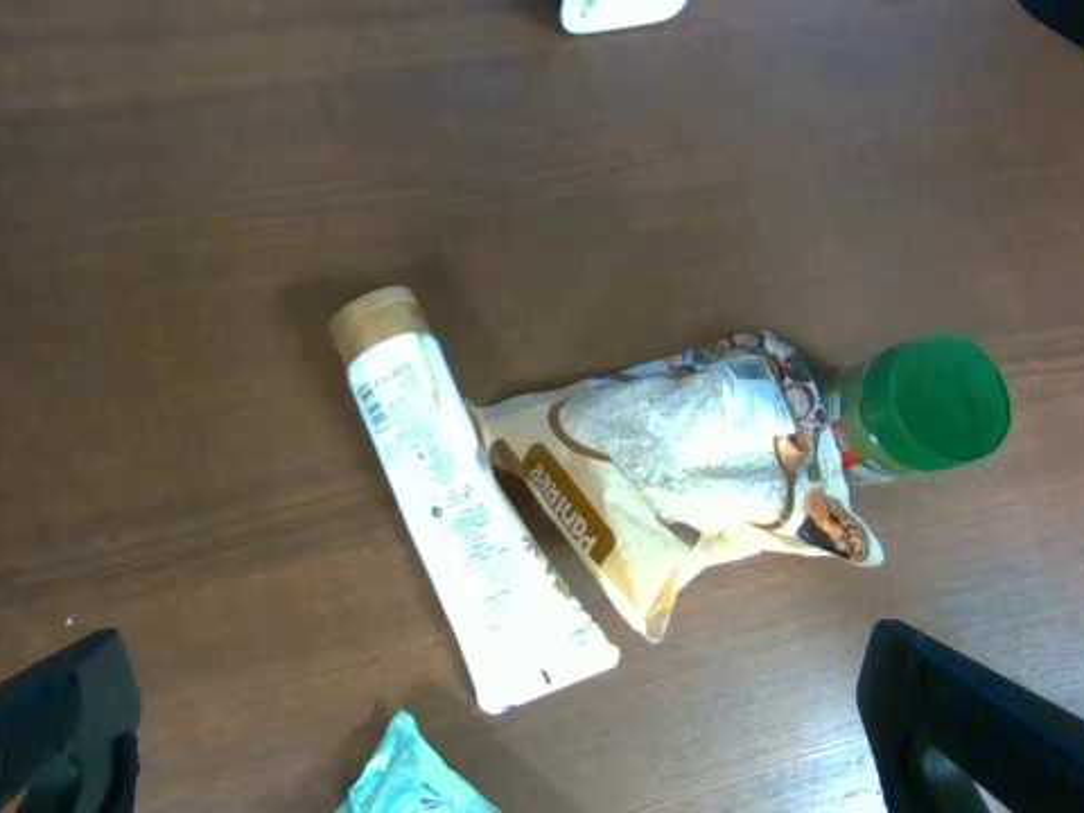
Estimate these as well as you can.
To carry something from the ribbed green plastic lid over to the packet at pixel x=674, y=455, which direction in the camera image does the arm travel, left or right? left
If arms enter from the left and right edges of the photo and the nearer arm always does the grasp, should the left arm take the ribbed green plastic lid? no
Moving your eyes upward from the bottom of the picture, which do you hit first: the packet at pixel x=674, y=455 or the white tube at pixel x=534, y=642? the white tube
